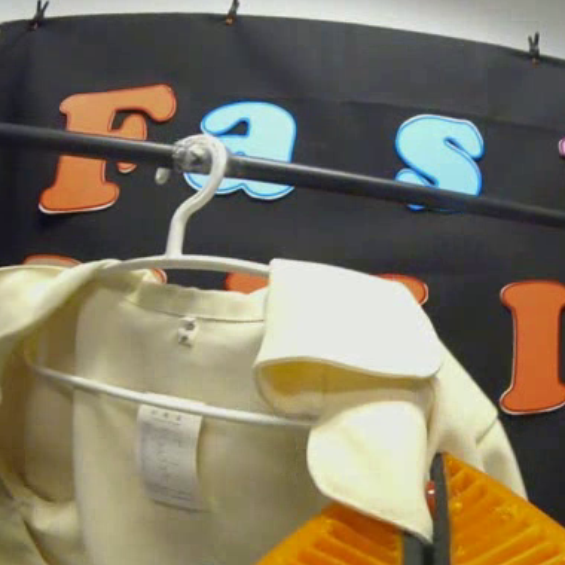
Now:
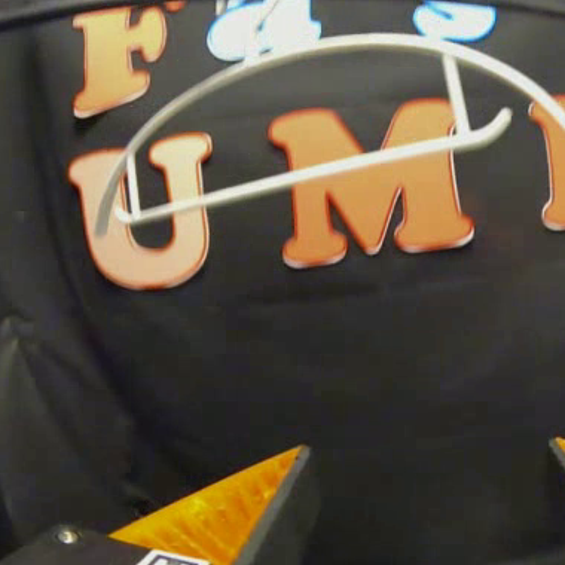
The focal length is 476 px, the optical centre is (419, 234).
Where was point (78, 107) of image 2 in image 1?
[44, 203]
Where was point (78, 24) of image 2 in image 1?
[63, 109]
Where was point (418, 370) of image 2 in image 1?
hidden
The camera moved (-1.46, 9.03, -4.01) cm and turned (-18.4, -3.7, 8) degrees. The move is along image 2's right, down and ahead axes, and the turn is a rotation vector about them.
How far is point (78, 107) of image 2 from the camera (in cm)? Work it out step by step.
In image 1: (44, 203)
Lens distortion: too large to triangulate
Depth ≈ 79.4 cm
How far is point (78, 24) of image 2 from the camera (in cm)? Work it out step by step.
In image 1: (63, 109)
Lens distortion: too large to triangulate
Depth ≈ 78.2 cm
